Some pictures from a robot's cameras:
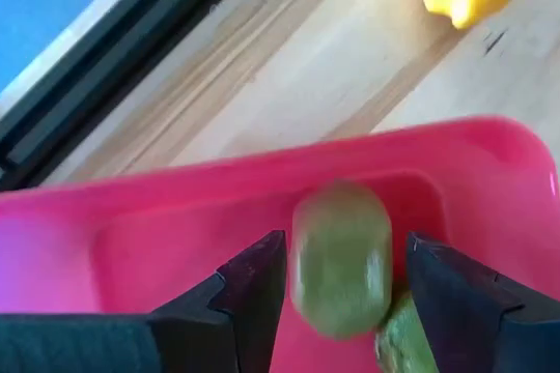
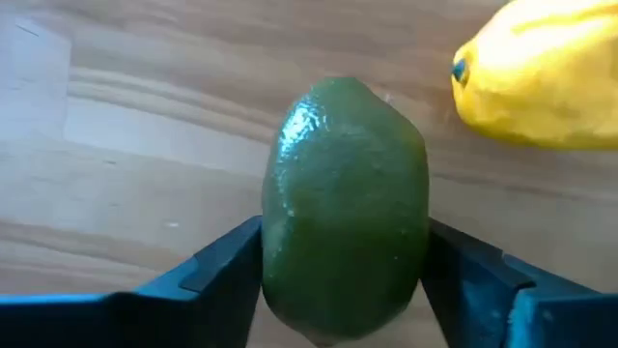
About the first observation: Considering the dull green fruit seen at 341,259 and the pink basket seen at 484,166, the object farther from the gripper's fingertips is the pink basket.
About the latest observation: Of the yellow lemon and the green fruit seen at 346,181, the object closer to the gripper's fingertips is the green fruit.
